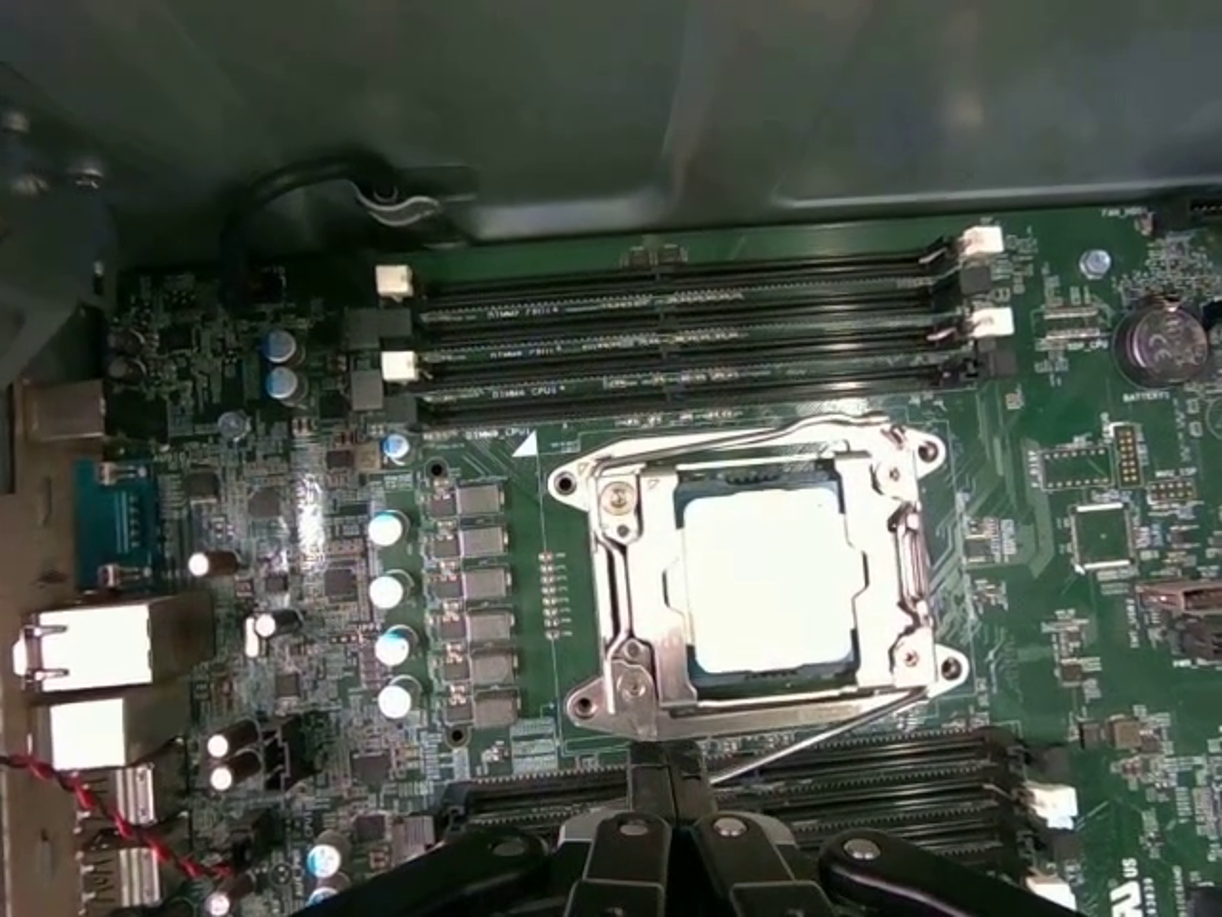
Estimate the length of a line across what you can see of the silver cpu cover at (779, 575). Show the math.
Physical span ≈ 8.3 cm
Edge pixels: (596, 594), (926, 560)
Span in pixels = sqrt((926 - 596)^2 + (594 - 560)^2) = 332 px
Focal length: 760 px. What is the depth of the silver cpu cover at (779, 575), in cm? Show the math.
Distance from the camera = focal length * physical span / span in pixels = 760 * 8.3 / 332 = 19.0 cm
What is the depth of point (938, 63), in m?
0.134
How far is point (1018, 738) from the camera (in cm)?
18.5
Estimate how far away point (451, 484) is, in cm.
19.0
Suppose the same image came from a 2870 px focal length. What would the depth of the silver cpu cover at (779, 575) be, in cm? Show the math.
Distance from the camera = focal length * physical span / span in pixels = 2870 * 8.3 / 332 = 71.8 cm
